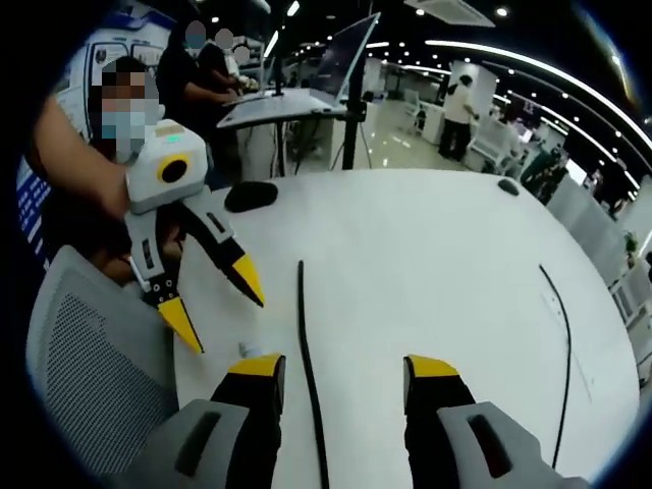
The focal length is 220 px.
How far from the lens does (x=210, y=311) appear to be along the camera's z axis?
22.1 cm

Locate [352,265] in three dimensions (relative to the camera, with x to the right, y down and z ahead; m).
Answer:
(0.024, 0.016, 0.290)

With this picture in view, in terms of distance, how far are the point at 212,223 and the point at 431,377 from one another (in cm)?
20.4

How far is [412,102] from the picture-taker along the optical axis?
3.51 m

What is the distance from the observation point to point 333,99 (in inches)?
14.47

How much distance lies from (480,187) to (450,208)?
0.826 ft

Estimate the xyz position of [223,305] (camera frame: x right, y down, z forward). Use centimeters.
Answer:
(-13.5, 6.2, 23.0)

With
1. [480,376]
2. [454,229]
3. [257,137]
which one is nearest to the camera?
[480,376]

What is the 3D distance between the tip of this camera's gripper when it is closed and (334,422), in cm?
10.0

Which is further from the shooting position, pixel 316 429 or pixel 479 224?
pixel 479 224

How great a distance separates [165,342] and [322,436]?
0.21 metres

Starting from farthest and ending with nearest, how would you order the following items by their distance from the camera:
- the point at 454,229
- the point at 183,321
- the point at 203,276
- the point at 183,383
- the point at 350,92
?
the point at 350,92, the point at 454,229, the point at 203,276, the point at 183,383, the point at 183,321

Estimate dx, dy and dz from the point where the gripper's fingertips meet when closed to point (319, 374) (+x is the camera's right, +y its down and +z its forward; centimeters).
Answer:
(-2.0, 5.8, 6.4)

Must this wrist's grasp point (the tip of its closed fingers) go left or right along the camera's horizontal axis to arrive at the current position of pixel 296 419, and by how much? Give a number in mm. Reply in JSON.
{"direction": "left", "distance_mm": 40}

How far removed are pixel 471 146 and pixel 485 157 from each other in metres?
0.27

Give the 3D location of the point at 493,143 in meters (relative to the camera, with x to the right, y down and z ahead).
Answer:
(2.045, -1.429, 1.955)

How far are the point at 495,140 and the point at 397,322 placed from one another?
3013 millimetres

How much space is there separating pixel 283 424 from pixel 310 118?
0.48m

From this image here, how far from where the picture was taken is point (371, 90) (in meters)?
4.10

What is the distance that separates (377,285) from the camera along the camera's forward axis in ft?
0.89

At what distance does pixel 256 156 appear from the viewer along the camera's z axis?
1.51 meters

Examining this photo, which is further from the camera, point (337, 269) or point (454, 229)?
point (454, 229)

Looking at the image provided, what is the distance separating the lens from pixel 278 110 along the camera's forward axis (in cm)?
38.0

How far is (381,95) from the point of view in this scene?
414.8 centimetres

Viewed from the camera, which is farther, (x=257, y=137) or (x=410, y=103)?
(x=410, y=103)

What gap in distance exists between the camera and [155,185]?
119 millimetres

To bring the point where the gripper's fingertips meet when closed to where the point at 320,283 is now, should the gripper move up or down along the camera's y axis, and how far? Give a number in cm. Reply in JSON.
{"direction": "up", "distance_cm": 2.4}
